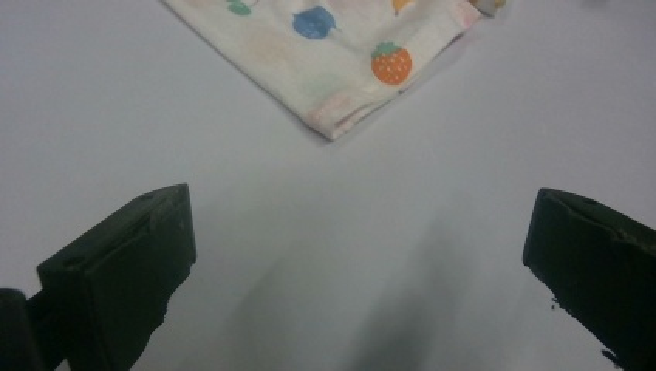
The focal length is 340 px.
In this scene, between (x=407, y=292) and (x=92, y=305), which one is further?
(x=407, y=292)

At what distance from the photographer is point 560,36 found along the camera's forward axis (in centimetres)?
23.5

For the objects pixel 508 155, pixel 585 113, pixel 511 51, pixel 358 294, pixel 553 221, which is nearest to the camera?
pixel 553 221

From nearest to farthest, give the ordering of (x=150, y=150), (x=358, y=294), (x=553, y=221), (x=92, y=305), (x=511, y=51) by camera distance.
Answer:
1. (x=92, y=305)
2. (x=553, y=221)
3. (x=358, y=294)
4. (x=150, y=150)
5. (x=511, y=51)

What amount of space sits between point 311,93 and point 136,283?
0.429ft

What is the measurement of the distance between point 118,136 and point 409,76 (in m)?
0.149

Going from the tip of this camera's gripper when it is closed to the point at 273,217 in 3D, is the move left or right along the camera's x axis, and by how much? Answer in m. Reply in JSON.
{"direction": "left", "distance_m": 0.032}

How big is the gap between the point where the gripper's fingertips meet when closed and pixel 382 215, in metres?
0.031

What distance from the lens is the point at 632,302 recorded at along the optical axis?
2.42 inches

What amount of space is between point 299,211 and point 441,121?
0.300 ft

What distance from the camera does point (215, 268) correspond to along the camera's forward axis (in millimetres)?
120

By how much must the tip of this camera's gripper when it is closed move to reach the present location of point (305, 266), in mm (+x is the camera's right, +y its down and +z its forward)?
(-18, 24, 11)

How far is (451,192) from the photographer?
0.150 m

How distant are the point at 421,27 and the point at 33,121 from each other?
0.675ft

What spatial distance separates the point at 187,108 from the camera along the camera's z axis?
159 millimetres

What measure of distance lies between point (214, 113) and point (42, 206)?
76 mm

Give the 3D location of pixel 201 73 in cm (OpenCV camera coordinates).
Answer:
(-6.5, -5.8, 17.4)

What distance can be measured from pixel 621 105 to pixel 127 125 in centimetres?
27.2

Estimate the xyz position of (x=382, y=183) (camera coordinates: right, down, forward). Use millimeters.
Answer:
(25, -1, 148)

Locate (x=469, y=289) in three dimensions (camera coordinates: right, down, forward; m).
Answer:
(0.054, 0.040, 0.126)

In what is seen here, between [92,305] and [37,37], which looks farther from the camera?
[37,37]

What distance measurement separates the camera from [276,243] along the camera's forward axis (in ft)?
0.419

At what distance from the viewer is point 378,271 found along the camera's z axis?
0.126 metres

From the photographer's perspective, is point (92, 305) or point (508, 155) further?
point (508, 155)

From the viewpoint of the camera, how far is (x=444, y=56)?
0.206 m

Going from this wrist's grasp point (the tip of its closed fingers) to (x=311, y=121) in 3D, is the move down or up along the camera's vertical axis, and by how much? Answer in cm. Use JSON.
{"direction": "up", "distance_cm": 3.8}

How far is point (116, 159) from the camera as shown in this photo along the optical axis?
0.140m
